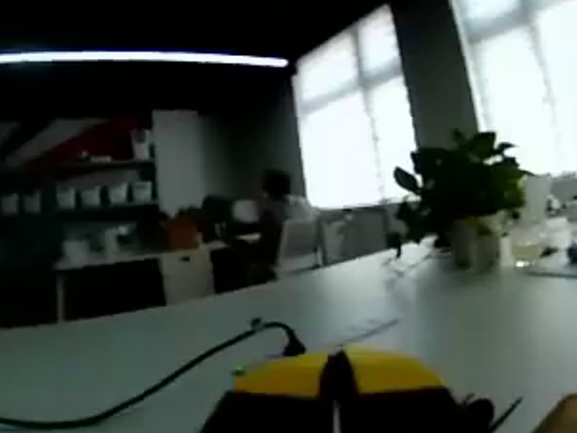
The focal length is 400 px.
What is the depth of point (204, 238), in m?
3.15
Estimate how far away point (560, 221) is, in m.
1.46
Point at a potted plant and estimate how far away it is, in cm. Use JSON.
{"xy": [466, 188], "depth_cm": 102.3}
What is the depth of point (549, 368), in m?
0.37
